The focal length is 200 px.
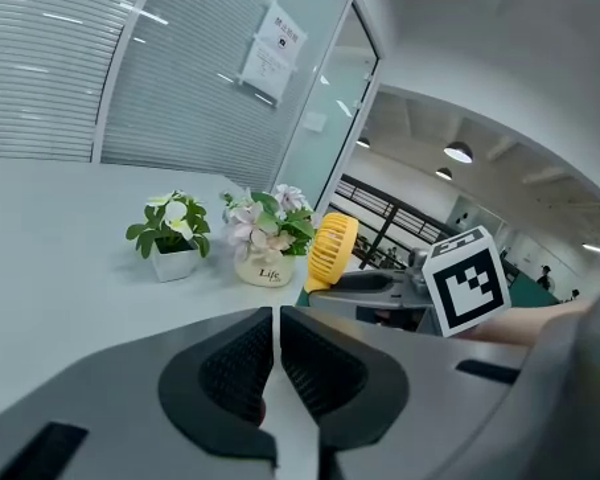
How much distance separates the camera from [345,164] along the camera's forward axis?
212.8 cm

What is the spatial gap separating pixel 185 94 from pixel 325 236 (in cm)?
86.1

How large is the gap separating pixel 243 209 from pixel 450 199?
5.075m

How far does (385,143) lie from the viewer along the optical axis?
4.223 m

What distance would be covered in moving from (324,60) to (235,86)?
0.752m

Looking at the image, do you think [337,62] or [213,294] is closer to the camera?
[213,294]

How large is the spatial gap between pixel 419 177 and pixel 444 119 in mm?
1397

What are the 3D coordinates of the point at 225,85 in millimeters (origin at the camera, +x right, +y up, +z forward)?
(-329, 704, 707)

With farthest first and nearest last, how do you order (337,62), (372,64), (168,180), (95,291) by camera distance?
(372,64), (337,62), (168,180), (95,291)

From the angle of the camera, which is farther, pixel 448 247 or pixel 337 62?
pixel 337 62

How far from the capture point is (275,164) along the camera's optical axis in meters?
1.310

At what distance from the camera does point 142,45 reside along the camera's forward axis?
0.364m

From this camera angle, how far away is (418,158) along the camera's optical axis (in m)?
4.011

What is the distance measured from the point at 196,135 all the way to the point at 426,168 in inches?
188.44

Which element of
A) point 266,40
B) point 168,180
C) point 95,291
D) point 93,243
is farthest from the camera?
point 266,40

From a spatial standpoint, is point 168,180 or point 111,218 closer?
point 111,218

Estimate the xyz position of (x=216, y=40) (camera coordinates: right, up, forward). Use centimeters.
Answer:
(-33.1, 82.9, 54.1)

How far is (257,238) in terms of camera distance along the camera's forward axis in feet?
0.991

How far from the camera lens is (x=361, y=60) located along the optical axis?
4.875 ft

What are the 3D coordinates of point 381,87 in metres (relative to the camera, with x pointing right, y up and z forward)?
(1.043, 1.795, 1.952)

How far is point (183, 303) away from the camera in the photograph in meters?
0.272

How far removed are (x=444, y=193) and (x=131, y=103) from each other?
17.187 ft

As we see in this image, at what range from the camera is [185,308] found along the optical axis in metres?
0.268
